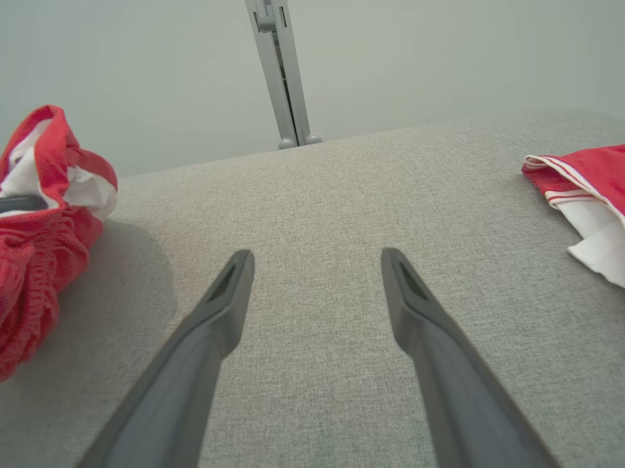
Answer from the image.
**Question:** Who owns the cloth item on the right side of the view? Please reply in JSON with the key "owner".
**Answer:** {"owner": "can't tell from the photo"}

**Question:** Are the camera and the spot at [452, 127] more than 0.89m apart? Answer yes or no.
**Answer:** no

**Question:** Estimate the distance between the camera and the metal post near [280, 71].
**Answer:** 0.694m

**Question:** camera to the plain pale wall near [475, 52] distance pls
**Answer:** 0.652m

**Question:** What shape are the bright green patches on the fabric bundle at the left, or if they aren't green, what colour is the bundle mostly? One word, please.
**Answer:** Red

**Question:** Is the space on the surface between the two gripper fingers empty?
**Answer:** Yes, it's empty.

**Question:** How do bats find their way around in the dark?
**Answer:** Most bats make high-pitched calls and listen for the echoes.

